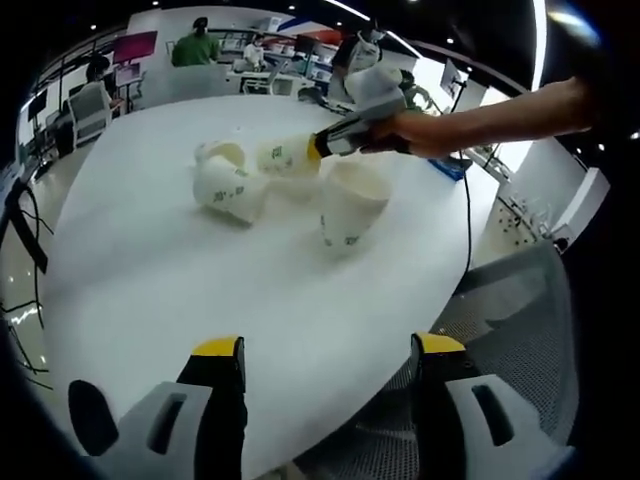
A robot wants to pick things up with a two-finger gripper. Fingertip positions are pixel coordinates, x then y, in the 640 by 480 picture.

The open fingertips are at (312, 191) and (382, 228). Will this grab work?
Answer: Yes

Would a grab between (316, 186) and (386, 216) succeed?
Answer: Yes

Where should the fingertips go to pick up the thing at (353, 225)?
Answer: [[316, 186], [387, 217]]

